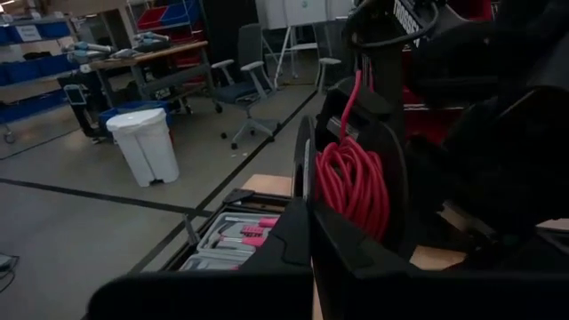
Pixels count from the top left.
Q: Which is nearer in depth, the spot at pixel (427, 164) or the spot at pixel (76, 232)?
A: the spot at pixel (427, 164)
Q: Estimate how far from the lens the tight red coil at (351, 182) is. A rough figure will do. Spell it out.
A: thirteen centimetres
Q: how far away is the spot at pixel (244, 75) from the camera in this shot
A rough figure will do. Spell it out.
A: three hundred centimetres
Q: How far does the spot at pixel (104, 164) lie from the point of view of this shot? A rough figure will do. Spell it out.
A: three hundred fifteen centimetres
